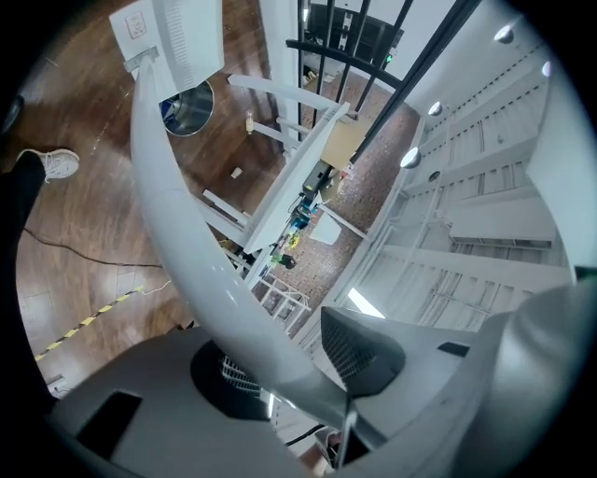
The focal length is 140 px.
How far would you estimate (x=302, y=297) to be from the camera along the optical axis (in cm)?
354.3

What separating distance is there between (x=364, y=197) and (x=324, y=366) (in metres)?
4.326

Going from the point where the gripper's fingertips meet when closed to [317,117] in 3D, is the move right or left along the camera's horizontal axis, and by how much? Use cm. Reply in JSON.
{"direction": "right", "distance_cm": 18.1}

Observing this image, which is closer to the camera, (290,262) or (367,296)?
(290,262)

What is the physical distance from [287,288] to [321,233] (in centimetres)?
294.0

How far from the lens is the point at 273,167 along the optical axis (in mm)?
1906

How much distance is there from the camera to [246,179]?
1.497 meters

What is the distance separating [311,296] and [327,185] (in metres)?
3.412

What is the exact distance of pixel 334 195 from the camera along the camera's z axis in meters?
0.702

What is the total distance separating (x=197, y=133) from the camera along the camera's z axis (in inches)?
25.03

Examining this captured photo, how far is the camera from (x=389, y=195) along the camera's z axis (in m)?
3.371

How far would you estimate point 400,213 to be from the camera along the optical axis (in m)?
3.425

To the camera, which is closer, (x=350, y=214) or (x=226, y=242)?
(x=226, y=242)

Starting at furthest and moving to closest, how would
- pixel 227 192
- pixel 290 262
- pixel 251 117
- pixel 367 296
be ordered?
pixel 367 296, pixel 290 262, pixel 227 192, pixel 251 117

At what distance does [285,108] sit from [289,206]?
3.793 ft

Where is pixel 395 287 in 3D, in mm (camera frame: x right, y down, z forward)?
(1888, 959, 2353)

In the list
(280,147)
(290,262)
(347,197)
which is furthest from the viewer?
(347,197)

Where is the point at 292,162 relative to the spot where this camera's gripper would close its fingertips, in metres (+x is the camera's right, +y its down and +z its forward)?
(-0.030, -0.342, 0.393)

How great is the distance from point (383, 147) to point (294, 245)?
4056 mm

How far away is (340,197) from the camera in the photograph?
3.400 m

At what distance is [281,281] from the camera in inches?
138.93

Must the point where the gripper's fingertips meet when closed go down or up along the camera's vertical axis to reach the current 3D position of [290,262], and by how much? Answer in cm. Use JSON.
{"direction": "down", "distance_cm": 40.8}

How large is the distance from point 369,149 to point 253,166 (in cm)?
354.7

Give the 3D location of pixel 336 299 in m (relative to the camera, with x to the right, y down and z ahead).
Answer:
(1.027, 1.653, 3.554)

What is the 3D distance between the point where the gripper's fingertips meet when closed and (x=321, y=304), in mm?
3941

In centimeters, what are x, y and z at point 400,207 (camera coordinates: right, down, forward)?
(295.4, -87.3, 349.9)

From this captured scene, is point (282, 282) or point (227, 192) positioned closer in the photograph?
point (227, 192)
